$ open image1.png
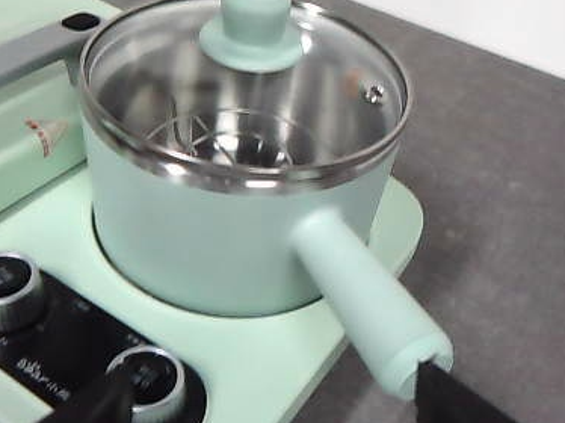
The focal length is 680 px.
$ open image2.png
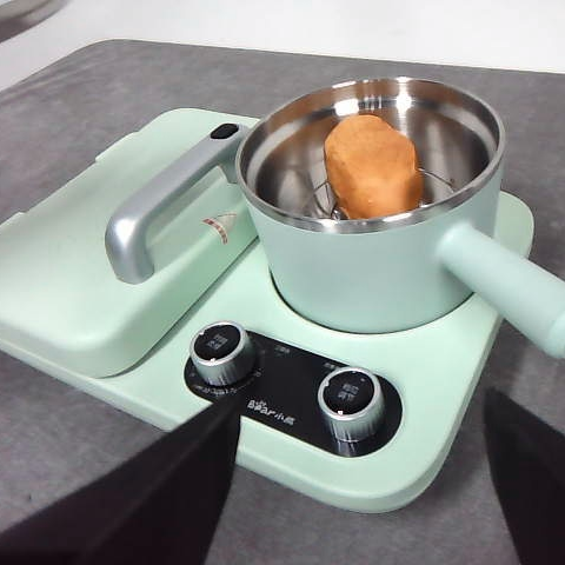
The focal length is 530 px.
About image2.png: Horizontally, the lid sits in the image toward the left.
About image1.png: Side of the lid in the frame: left.
